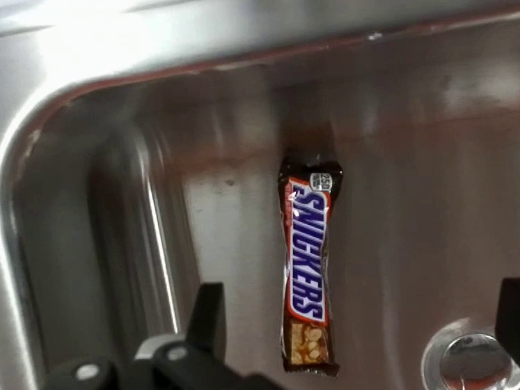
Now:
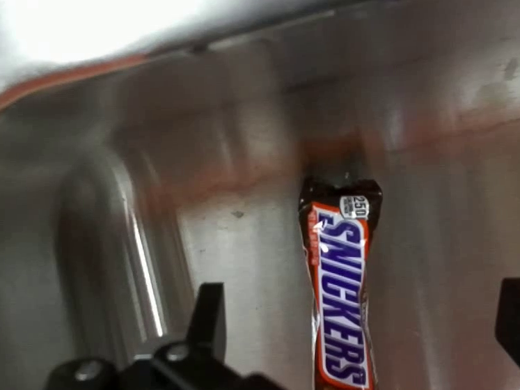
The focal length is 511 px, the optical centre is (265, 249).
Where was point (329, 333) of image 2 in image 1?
[296, 278]
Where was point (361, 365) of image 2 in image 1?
[319, 303]
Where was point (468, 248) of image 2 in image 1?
[409, 219]
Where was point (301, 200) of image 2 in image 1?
[280, 174]
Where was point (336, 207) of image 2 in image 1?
[307, 181]
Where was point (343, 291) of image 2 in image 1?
[309, 246]
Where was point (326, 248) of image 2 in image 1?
[297, 212]
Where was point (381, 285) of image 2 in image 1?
[341, 243]
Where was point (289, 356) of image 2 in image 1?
[265, 297]
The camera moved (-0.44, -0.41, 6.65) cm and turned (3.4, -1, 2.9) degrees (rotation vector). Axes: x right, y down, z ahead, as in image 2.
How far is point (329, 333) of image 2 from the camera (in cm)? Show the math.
Same point in image 1: (296, 278)
Lens distortion: small
With the camera's turn undone = (296, 278) rotated by (-3.4, 1, -2.9) degrees = (307, 307)
Parallax in y = 307 - 333 = -26 px
Pixels from centre = 307 - 249 = 58 px
Depth = (focal length · move down - pixels from centre · move ahead) / parallax = (511 · (-0.41) - 58 · 6.65) / (-26) = (-209.51 - 385.7) / (-26) = -595.21 / (-26) = 22.9 cm
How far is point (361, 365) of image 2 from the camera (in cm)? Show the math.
Same point in image 1: (319, 303)
Lens distortion: small
With the camera's turn undone = (319, 303) rotated by (-3.4, 1, -2.9) degrees = (332, 331)
Parallax in y = 331 - 365 = -34 px
Pixels from centre = 331 - 249 = 82 px
Depth = (focal length · move down - pixels from centre · move ahead) / parallax = (511 · (-0.41) - 82 · 6.65) / (-34) = (-209.51 - 545.3) / (-34) = -754.81 / (-34) = 22.2 cm
